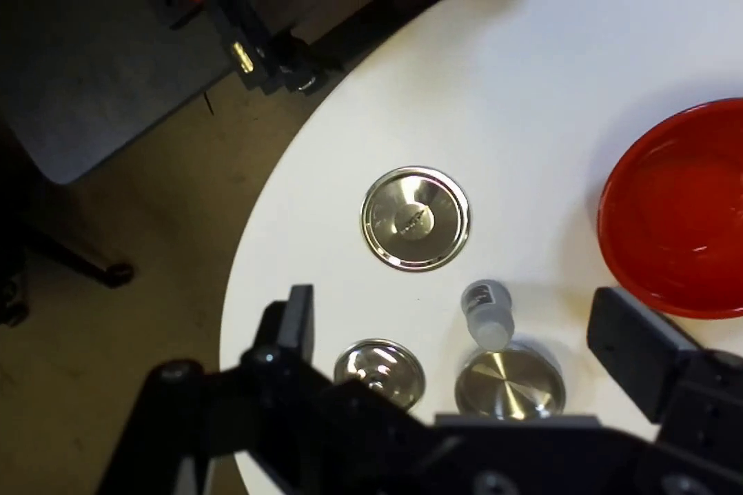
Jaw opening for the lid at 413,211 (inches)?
3.9 inches

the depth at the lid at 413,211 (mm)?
463 millimetres

